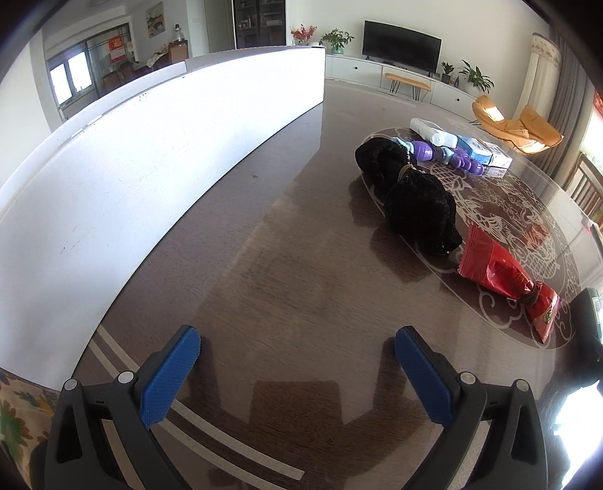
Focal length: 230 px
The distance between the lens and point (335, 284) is 14.2 centimeters.
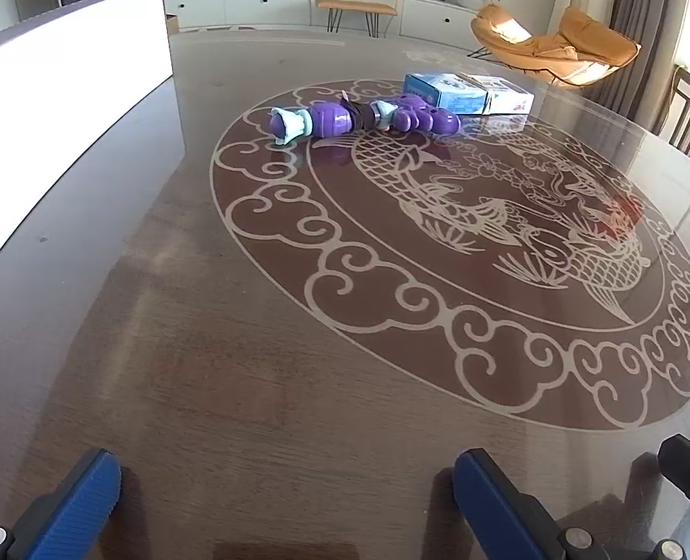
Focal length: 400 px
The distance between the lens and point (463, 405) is 13.6 centimeters.
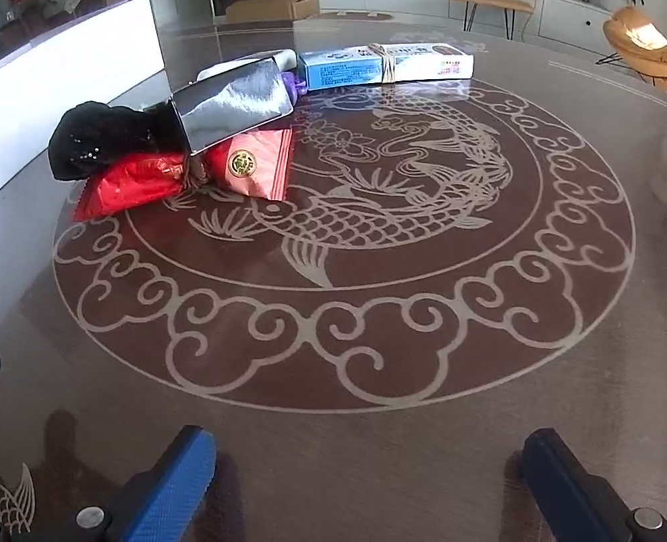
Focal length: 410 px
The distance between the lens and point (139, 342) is 14.7 centimeters.
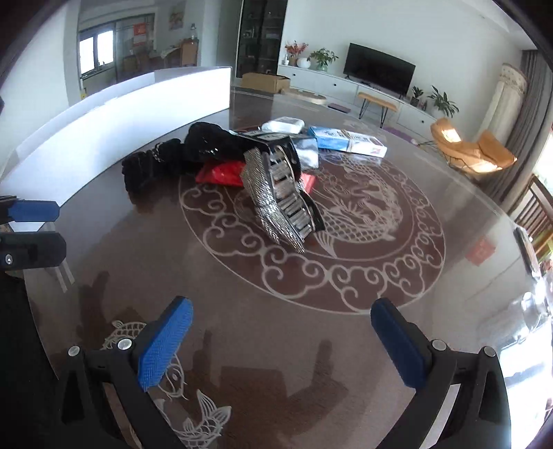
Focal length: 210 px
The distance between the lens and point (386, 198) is 26.2 centimeters.
